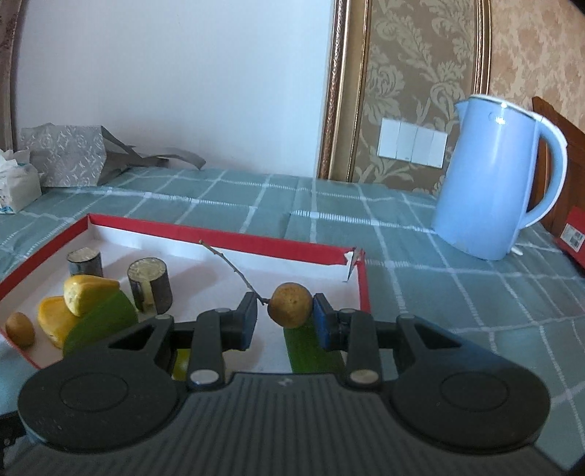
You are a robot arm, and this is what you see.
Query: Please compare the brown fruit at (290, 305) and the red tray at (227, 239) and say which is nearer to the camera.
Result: brown fruit
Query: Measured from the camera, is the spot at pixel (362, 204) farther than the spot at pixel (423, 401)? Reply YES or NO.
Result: YES
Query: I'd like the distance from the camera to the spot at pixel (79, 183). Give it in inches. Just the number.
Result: 16.2
